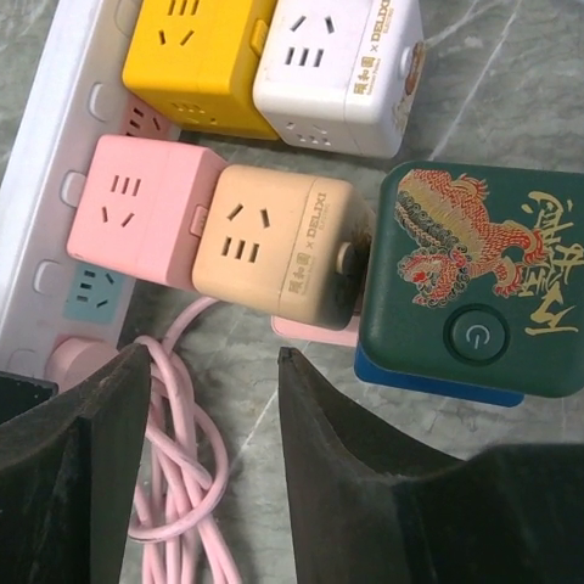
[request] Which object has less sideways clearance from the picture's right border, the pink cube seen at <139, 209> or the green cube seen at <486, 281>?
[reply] the green cube
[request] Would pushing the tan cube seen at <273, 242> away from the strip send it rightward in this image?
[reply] yes
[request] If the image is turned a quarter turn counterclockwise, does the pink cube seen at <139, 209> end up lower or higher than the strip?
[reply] higher
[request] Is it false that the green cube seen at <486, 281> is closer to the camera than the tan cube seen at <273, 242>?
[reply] no
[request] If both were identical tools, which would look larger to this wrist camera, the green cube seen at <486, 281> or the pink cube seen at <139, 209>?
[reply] the green cube
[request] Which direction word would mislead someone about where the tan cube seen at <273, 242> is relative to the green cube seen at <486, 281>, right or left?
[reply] right
